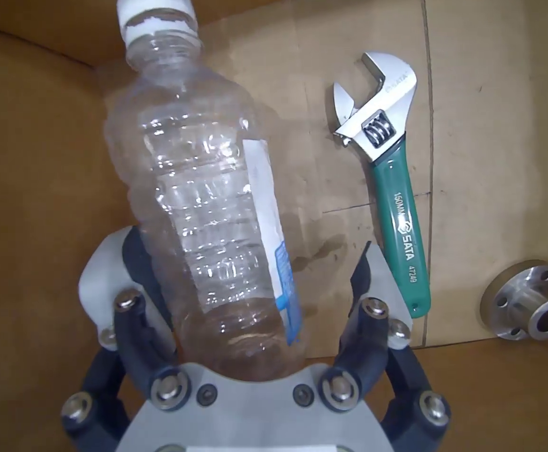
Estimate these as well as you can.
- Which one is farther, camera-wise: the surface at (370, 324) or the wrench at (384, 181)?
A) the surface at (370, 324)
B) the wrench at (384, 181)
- B
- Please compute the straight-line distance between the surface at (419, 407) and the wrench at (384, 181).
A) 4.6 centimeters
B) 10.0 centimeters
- B
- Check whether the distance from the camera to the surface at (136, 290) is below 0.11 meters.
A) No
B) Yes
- B
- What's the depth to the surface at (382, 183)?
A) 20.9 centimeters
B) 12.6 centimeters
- B
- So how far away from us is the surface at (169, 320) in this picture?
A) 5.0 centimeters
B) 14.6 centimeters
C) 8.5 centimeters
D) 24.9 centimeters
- C
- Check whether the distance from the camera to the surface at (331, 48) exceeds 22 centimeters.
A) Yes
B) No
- B
